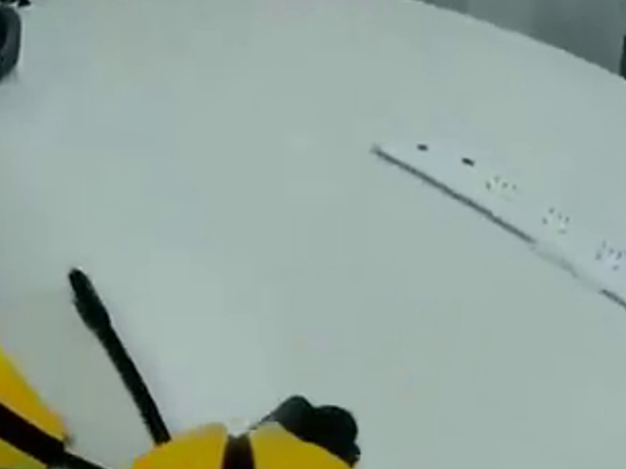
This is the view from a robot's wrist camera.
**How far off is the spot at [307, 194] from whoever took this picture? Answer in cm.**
25.4 cm

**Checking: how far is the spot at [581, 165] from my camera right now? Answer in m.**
0.319 m

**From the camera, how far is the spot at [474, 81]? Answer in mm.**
440 mm

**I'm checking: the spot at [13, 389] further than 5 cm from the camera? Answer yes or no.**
yes

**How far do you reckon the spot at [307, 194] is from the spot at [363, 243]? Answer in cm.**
5.0 cm

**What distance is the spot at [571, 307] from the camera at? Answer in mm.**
200 mm

